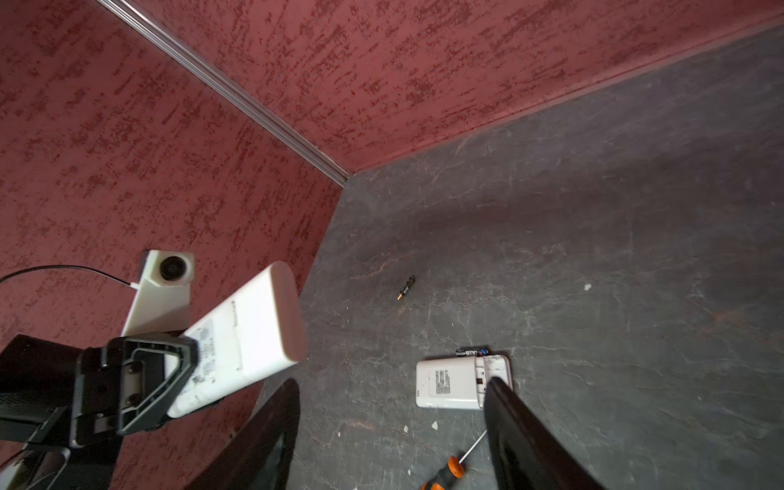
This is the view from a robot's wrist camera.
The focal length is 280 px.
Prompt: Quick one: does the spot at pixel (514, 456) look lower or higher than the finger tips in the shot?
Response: lower

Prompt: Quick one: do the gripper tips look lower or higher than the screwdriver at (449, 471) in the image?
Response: higher

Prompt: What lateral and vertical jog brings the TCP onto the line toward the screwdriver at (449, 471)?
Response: 71mm to the right, then 266mm down

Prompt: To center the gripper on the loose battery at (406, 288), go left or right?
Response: right

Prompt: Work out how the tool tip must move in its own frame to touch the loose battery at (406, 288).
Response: 38mm to the right, then 205mm down, then 334mm forward

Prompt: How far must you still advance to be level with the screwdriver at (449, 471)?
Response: 102mm

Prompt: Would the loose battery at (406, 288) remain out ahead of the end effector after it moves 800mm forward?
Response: no

